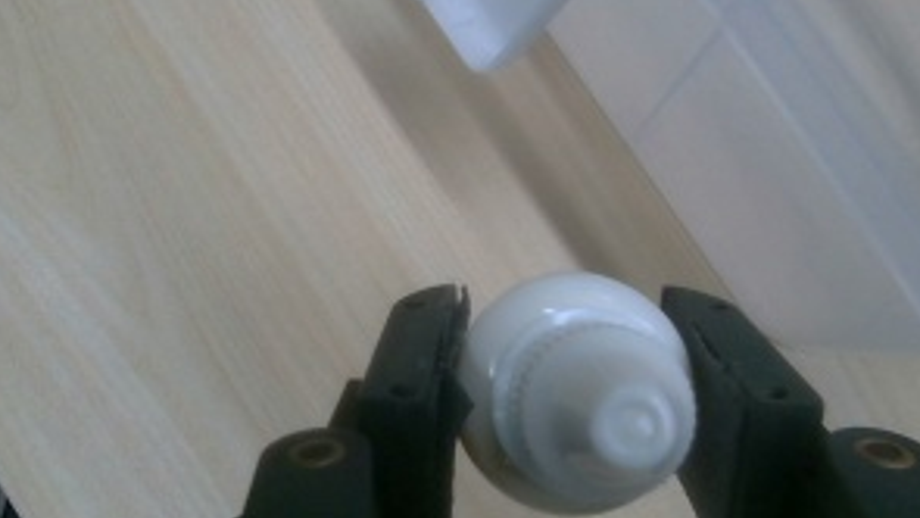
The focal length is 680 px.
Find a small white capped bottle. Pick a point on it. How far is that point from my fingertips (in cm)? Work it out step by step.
Where the fingertips would meet: pixel (548, 332), depth: about 11.2 cm
Small white capped bottle: pixel (575, 407), depth: about 7.5 cm
Ahead = object depth - fingertip depth = 7.5 - 11.2 = -3.7 cm
Right of the fingertips: about 0.0 cm
Down from the fingertips: about 0.6 cm
Straight-line distance = sqrt(ahead^2 + right^2 + down^2) = sqrt((-3.7)^2 + 0.0^2 + 0.6^2) = 3.7 cm
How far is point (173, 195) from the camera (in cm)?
20.7
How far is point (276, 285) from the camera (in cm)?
20.7
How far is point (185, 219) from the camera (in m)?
0.207
